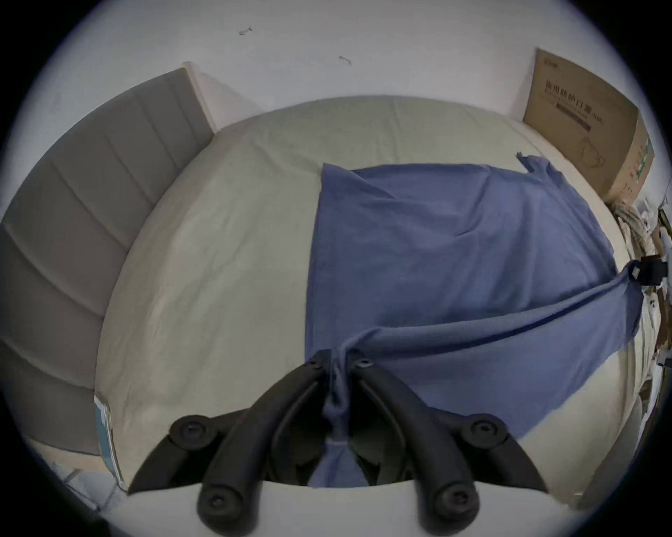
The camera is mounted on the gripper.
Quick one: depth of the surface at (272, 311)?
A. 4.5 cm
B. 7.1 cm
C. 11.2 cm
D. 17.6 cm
D. 17.6 cm
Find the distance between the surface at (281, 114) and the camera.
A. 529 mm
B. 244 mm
A. 529 mm
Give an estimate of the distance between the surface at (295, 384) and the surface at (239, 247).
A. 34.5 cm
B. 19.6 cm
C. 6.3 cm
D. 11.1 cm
B. 19.6 cm
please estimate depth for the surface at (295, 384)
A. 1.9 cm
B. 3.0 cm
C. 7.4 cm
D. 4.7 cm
C. 7.4 cm
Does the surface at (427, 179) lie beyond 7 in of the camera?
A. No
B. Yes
B. Yes
